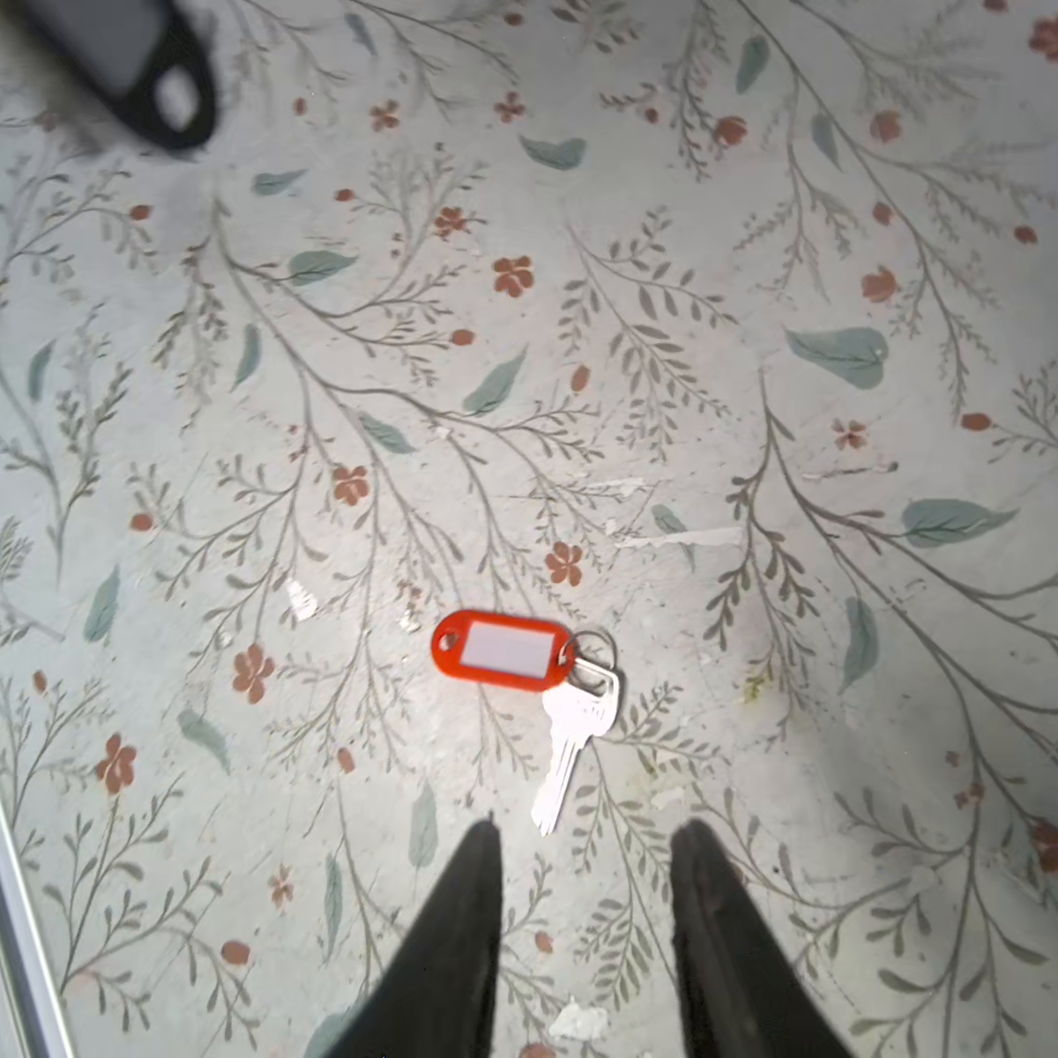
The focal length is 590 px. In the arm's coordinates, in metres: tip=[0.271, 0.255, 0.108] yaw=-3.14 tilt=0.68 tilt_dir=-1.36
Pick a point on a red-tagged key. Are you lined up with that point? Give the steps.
Red-tagged key: at (574, 733)
Going straight down, the gripper lands at: (634, 747)
Offset right in the picture ≈ -0.020 m
Offset up in the picture ≈ 0.003 m
Picture right, in the arm's axes = (cos(yaw), sin(yaw)) = (cos(-3.14), sin(-3.14)) = (-1.000, -0.002)
Picture up, in the arm's axes = (-sin(yaw), cos(yaw)) = (0.002, -1.000)
Move = offset right · picture right + offset up · picture up = -0.020 · (-1.000, -0.002) + 0.003 · (0.002, -1.000) = (0.020, -0.003) m
Goal = tip + move = (0.271, 0.255) + (0.020, -0.003) = (0.291, 0.252) m
Distance to move = √(0.020² + (-0.003)²) = 0.02022 m
Lined up (within 0.02 m)? 0.02022 ≥ 0.02, so no
